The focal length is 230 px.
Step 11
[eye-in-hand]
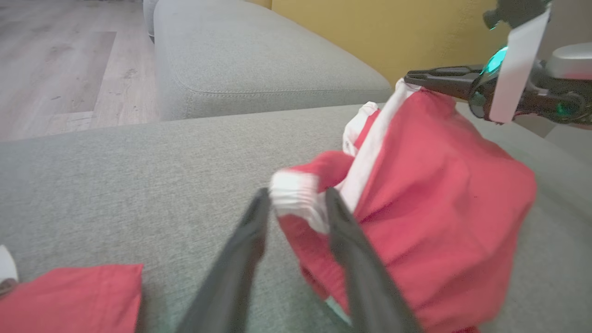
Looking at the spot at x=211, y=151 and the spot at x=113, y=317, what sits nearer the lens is the spot at x=113, y=317.
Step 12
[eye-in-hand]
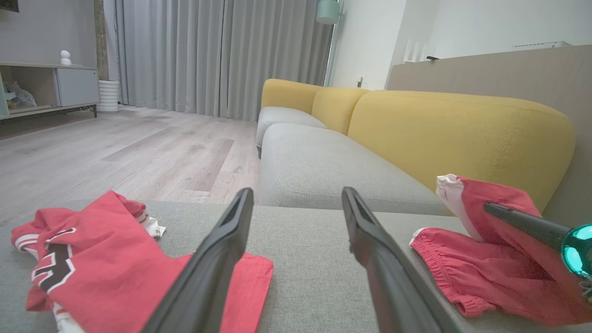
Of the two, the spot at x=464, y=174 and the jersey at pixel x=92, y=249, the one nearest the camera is the jersey at pixel x=92, y=249.
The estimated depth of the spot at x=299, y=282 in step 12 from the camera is twenty-five centimetres.
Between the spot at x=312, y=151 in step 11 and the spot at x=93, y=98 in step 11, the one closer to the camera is the spot at x=312, y=151 in step 11.
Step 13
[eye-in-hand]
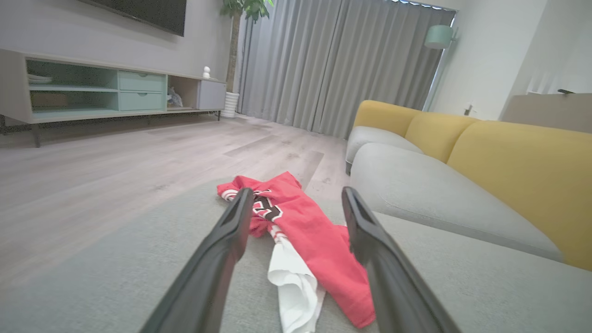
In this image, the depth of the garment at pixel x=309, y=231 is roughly twenty-eight centimetres.
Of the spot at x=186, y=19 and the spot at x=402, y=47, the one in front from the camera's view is the spot at x=186, y=19.
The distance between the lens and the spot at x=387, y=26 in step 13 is three hundred sixteen centimetres.
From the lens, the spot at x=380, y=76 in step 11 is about sixty-one centimetres away.
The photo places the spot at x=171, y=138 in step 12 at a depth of two hundred one centimetres.
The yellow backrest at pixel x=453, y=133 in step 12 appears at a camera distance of seventy-six centimetres.
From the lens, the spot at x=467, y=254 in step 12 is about twenty-seven centimetres away.
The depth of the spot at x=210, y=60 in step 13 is two hundred ninety-five centimetres.
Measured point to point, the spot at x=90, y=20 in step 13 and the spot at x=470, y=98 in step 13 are three hundred fifteen centimetres apart.
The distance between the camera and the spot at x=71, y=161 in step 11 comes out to seventeen centimetres.
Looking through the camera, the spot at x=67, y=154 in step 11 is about eighteen centimetres away.
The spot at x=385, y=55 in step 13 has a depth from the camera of three hundred twenty-six centimetres.
